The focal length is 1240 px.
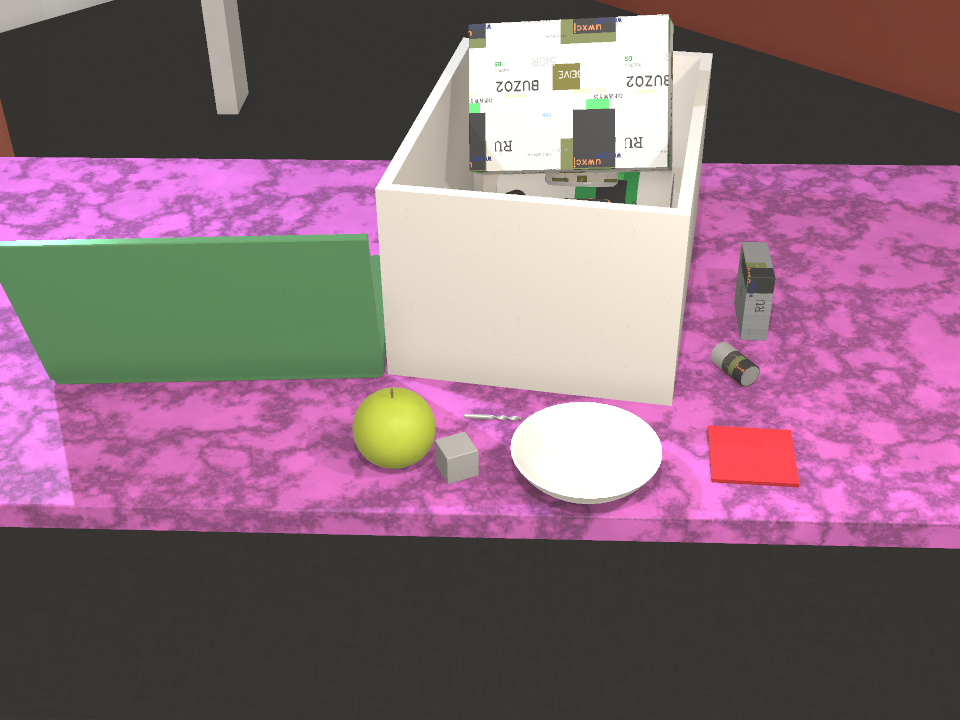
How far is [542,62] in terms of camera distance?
1361 millimetres

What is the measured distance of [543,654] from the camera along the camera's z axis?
2.048 metres

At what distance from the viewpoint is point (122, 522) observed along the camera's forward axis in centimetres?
116.7

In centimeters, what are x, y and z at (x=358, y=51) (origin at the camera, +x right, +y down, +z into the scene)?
(-41.1, -104.3, 420.7)

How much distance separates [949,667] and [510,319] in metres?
1.187

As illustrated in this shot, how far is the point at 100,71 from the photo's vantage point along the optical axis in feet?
13.429

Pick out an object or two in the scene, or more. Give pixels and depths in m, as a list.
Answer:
- box (754, 291): 1.328 m
- bowl (586, 452): 1.206 m

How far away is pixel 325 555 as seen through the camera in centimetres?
224.3

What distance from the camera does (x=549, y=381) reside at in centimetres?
128.5

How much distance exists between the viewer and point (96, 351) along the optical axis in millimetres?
1268

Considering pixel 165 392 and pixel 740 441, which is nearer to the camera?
pixel 740 441

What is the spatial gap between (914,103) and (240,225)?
2.821m

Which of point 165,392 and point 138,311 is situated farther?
point 165,392

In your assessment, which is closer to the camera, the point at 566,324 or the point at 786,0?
the point at 566,324

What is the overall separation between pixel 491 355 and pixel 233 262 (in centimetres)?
28.4

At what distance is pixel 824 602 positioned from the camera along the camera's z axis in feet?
7.003

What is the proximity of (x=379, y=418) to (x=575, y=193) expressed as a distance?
0.483 m

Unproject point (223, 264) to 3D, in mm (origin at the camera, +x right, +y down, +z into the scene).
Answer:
(-239, -89, 1158)
